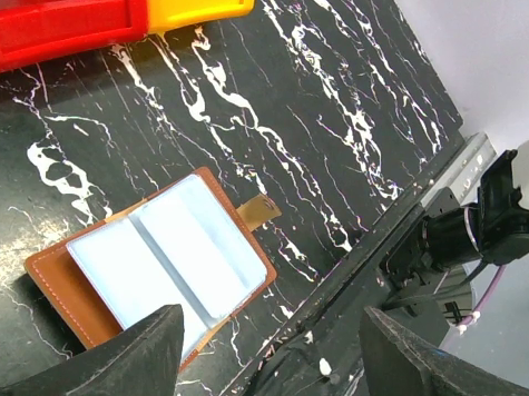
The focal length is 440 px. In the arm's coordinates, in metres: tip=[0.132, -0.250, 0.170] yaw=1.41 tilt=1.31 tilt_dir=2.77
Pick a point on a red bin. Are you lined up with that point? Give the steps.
Red bin: at (10, 31)
Spot straight below the gripper: (113, 364)
Offset right in the picture ≈ -0.095 m
Offset up in the picture ≈ 0.160 m
Picture right, in the arm's axes = (cos(yaw), sin(yaw)) = (cos(1.41), sin(1.41)) = (0.160, 0.987)
Picture up, in the arm's axes = (-sin(yaw), cos(yaw)) = (-0.987, 0.160)
Move = offset right × picture right + offset up × picture up = -0.095 × (0.160, 0.987) + 0.160 × (-0.987, 0.160) = (-0.173, -0.068) m
Target = tip + move = (0.132, -0.250) + (-0.173, -0.068) = (-0.041, -0.318) m
Distance to move = √((-0.173)² + (-0.068)²) = 0.186 m
Lined up (within 0.02 m)? 0.186 ≥ 0.02, so no
